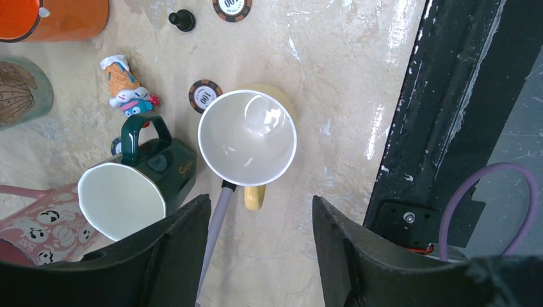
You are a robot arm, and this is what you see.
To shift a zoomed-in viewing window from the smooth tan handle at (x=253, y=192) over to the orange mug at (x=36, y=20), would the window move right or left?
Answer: left
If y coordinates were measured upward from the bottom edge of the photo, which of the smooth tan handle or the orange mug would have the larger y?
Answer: the orange mug
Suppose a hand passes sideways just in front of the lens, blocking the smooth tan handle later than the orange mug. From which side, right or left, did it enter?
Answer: left
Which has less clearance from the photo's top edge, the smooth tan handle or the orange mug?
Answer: the orange mug
